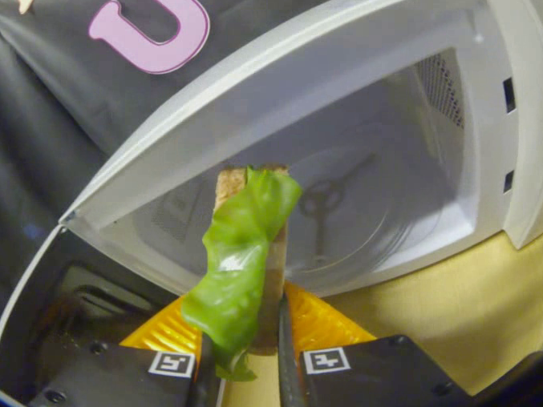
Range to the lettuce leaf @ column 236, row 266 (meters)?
Around 0.101 m
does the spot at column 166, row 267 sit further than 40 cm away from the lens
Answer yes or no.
No
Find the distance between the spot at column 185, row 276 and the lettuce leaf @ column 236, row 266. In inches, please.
Around 5.9 in
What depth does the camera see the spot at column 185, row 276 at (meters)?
Around 0.226 m
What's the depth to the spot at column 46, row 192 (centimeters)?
Around 61.5 cm
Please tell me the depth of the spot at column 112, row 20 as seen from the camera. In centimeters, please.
Around 34.6 cm
